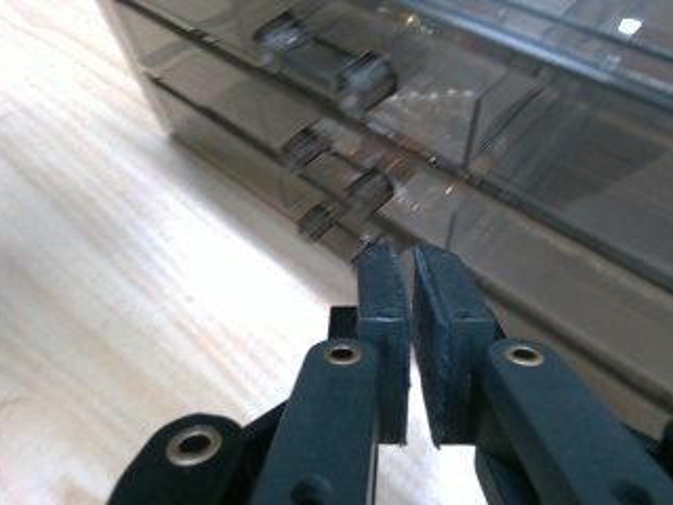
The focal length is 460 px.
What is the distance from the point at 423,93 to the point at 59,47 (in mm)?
271

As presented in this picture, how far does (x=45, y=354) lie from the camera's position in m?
0.167

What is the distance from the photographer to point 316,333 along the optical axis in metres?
0.160

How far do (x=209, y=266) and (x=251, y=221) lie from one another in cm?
2.5

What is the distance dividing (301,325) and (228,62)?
0.088 m

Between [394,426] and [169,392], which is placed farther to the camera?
[169,392]

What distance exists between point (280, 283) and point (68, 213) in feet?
0.337

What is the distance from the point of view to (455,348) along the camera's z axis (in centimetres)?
7.1

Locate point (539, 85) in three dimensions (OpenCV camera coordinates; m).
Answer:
(0.034, -0.028, 0.073)

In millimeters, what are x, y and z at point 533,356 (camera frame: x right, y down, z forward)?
(30, 16, 67)

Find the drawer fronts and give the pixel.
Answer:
(602,190)

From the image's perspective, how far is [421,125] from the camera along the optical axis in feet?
0.322

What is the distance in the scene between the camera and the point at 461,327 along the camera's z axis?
0.070 meters

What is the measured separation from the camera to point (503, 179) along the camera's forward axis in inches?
3.67

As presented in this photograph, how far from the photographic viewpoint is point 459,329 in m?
0.070

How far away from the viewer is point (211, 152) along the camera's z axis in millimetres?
199

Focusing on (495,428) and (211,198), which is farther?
(211,198)

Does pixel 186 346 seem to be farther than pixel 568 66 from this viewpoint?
Yes
